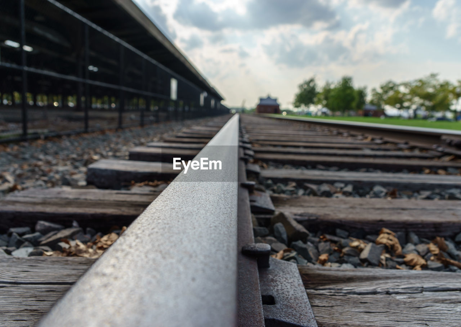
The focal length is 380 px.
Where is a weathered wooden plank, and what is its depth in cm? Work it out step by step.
Pixel: (344, 152)
Edge pixels: (254, 149), (441, 153)
Size in pixels = sqrt((441 - 254)^2 + (153 - 149)^2) = 187 px
Real size: about 121.7 cm
Distance from the camera = focal length * real size / size in pixels = 380 * 121.7 / 187 = 247.3 cm
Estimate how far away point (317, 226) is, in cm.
116.2
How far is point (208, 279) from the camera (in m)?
0.44
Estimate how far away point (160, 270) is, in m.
0.45
